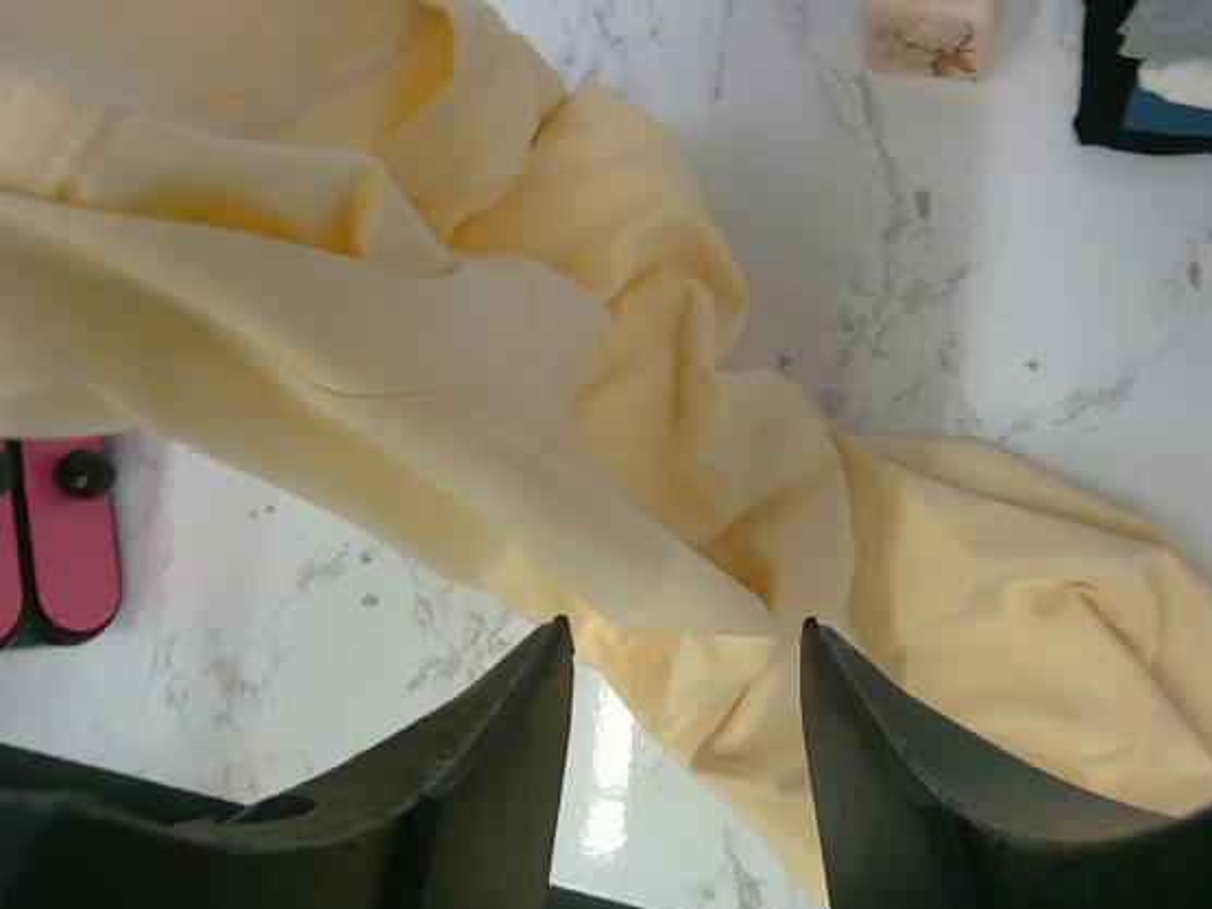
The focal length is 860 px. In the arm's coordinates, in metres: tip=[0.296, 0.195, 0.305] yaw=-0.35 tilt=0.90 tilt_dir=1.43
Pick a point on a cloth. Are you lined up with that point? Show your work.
Cloth: at (1160, 33)
Where the gripper would land, going straight down: (816, 578)
Error right in the image ≈ 0.135 m
Error up in the image ≈ 0.212 m
Image right, in the arm's axes = (cos(yaw), sin(yaw)) = (cos(-0.35), sin(-0.35)) = (0.939, -0.343)
Image up, in the arm's axes = (-sin(yaw), cos(yaw)) = (0.343, 0.939)
Move = error right × image right + error up × image up = 0.135 × (0.939, -0.343) + 0.212 × (0.343, 0.939) = (0.199, 0.153) m
Target = tip + move = (0.296, 0.195) + (0.199, 0.153) = (0.495, 0.348) m
Distance to move = √(0.199² + 0.153²) = 0.251 m
Lined up (within 0.02 m)? 0.251 ≥ 0.02, so no
